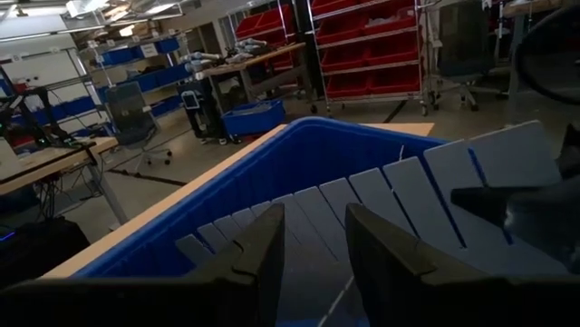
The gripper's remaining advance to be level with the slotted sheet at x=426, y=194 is 12.0 cm.
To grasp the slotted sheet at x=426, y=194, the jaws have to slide right.
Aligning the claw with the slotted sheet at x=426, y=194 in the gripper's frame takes 9.9 cm to the right and 4.8 cm down.
